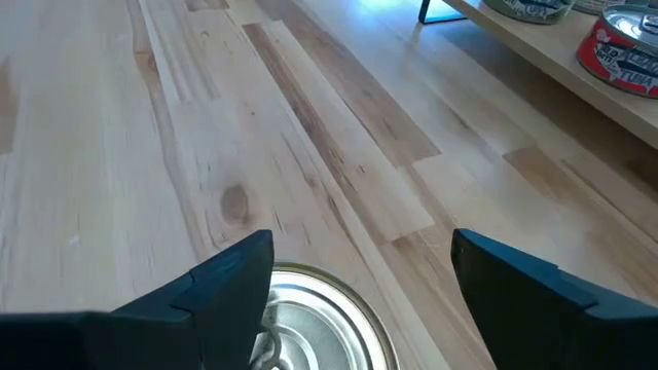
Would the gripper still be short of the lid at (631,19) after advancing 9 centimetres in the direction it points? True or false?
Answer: true
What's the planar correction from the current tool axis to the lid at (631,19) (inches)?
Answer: right 8.7 inches, up 3.4 inches
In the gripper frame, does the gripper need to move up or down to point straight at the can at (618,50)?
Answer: up
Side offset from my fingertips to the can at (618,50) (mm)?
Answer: right 196 millimetres
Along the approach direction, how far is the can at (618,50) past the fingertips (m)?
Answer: roughly 0.167 metres
